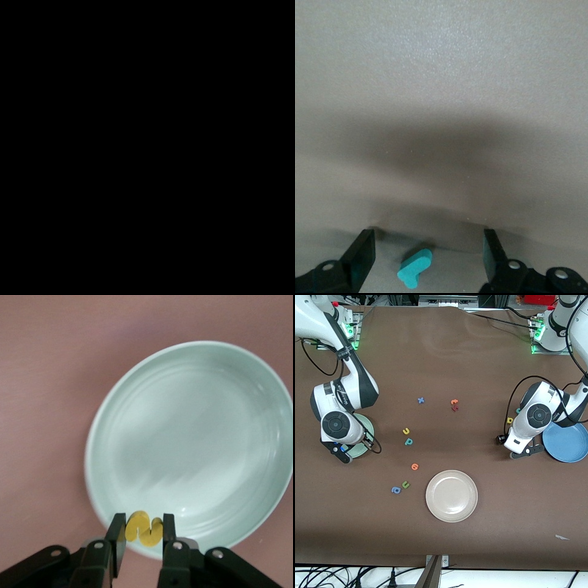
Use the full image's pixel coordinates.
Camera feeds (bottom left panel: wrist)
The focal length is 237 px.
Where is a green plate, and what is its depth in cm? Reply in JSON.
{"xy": [209, 435], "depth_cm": 22.8}
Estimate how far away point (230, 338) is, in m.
0.216
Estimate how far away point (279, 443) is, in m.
0.238
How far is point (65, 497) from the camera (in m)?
0.210
